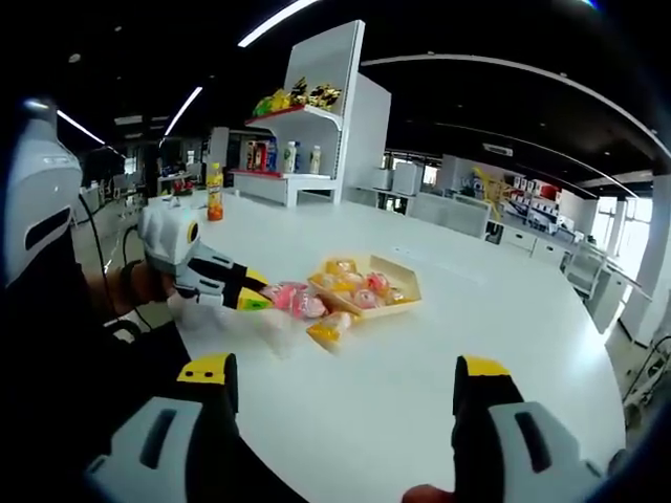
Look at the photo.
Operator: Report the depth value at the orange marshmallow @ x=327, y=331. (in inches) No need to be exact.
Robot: around 11 in
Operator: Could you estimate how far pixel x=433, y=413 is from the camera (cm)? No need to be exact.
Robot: around 18 cm
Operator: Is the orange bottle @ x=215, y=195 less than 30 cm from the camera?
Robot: nope
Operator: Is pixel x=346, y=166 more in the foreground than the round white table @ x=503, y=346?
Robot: nope
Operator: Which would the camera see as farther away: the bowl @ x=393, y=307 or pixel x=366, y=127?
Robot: pixel x=366, y=127
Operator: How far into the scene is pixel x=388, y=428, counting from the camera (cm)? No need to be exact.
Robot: around 17 cm
